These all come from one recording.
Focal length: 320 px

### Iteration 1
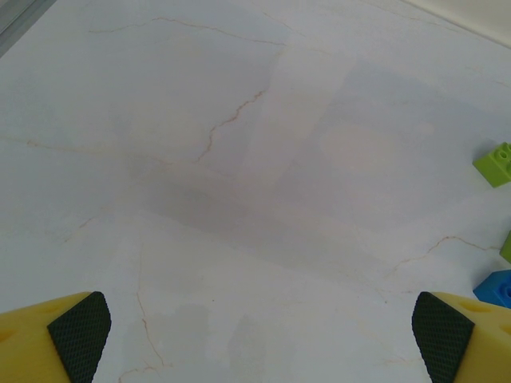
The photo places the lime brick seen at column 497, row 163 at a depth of 29.2 centimeters.
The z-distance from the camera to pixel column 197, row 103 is 27.1 centimeters.

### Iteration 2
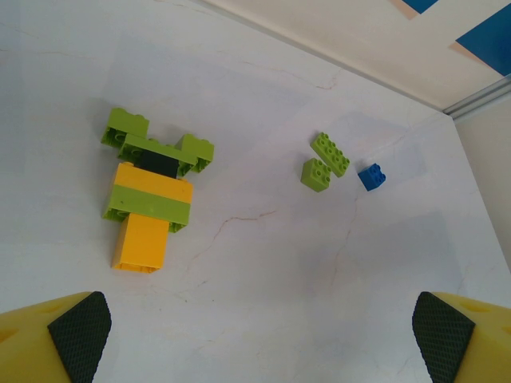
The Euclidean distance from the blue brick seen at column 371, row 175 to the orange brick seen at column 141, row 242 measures 35.1 centimeters.
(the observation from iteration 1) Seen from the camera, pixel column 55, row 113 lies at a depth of 24.2 centimeters.
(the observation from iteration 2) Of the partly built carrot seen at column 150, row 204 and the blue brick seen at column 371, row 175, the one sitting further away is the blue brick.
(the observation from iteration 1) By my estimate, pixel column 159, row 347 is 19.7 centimeters from the camera.
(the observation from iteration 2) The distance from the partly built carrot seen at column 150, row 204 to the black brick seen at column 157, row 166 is 3.6 centimeters.
